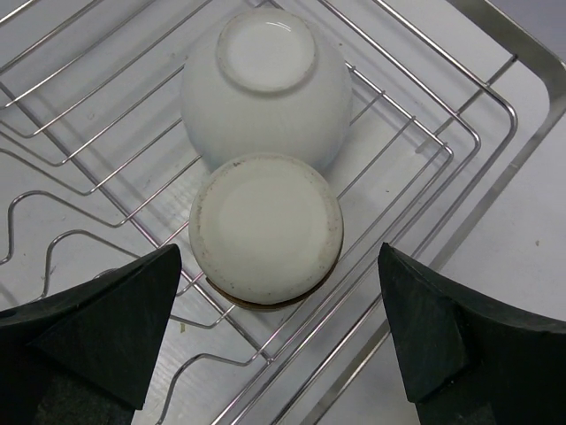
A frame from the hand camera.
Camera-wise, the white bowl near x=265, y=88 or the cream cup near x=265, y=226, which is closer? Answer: cream cup
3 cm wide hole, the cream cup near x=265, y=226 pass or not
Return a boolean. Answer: false
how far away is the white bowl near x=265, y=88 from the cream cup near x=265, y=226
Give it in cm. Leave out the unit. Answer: 8.1
